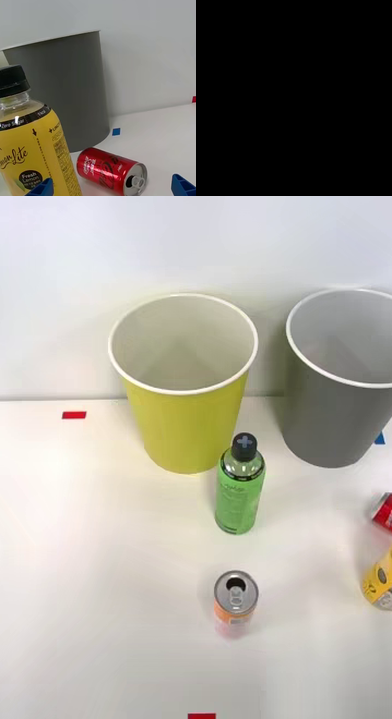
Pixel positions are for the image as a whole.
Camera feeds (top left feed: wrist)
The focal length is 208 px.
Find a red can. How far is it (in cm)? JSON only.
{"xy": [112, 172], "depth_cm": 28.3}
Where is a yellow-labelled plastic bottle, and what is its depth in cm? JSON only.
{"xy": [37, 164], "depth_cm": 16.8}
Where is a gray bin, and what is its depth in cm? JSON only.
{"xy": [72, 90], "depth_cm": 39.2}
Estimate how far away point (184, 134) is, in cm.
43.4
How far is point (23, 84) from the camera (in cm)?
16.5
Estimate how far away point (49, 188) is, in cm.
13.5
